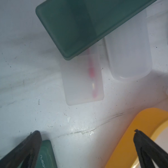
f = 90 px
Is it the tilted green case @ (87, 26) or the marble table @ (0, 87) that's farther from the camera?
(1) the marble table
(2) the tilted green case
1
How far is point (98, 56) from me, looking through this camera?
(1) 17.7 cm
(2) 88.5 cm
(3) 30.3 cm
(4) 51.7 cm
1
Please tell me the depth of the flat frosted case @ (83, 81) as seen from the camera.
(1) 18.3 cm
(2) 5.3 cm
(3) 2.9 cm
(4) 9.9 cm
1
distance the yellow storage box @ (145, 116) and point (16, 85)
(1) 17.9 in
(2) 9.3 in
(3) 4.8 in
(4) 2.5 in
2
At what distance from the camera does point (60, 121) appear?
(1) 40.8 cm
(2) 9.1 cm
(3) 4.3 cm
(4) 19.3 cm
4
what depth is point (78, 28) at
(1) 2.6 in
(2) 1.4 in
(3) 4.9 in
3
